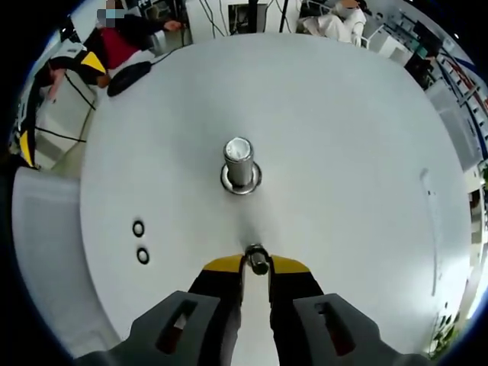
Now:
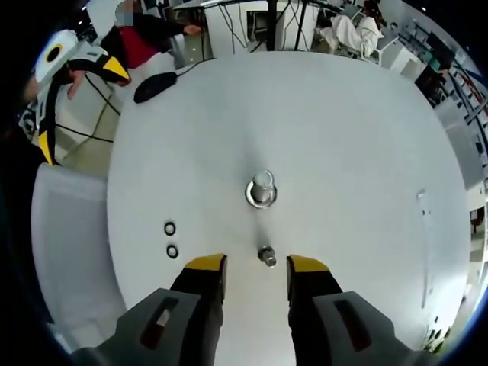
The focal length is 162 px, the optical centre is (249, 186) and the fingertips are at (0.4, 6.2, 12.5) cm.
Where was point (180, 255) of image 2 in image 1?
[152, 260]
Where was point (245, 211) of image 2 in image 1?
[224, 201]
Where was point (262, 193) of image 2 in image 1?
[242, 174]
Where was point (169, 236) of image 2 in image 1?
[138, 238]
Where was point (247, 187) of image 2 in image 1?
[223, 170]
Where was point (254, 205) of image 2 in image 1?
[234, 192]
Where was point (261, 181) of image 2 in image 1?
[235, 151]
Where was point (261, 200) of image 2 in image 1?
[243, 184]
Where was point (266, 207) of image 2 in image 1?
[249, 192]
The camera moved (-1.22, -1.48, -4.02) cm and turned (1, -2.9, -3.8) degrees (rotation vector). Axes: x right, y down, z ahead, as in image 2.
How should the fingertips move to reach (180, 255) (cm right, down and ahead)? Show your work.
Match in image 1: (152, 260)
Lens distortion: too large to triangulate
Estimated depth ≈ 17.9 cm
Right of the camera ≈ -8.7 cm
Down from the camera ≈ 8.8 cm
From the fingertips = (right, down, depth) - fingertips = (-8.7, 8.8, 17.9) - (0.4, 6.2, 12.5) = (-9.1, 2.6, 5.4) cm
If I closed now, would that point be between the fingertips? no
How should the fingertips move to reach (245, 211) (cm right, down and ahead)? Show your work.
Match in image 1: (224, 201)
Lens distortion: small
With the camera's turn undone = (224, 201) rotated by (-1, 2.9, 3.8) degrees = (231, 202)
Parallax in x = 231 - 245 = -14 px
Pixels from centre = 231 - 249 = -18 px
Depth = (focal length · move right - pixels from centre · move ahead) / parallax = (162 · (-1.22) - (-18) · (-4.02)) / (-14) = (-197.64 - 72.36) / (-14) = -270 / (-14) = 19.3 cm
Right of the camera = (x - centre x) · depth / focal length = (245 - 249) · 19.3 / 162 = -0.5 cm
Down from the camera = (y - centre y) · depth / focal length = (211 - 186) · 19.3 / 162 = 3.0 cm
From the fingertips = (right, down, depth) - fingertips = (-0.5, 3.0, 19.3) - (0.4, 6.2, 12.5) = (-0.9, -3.2, 6.8) cm
If I closed now, would that point be between the fingertips? no
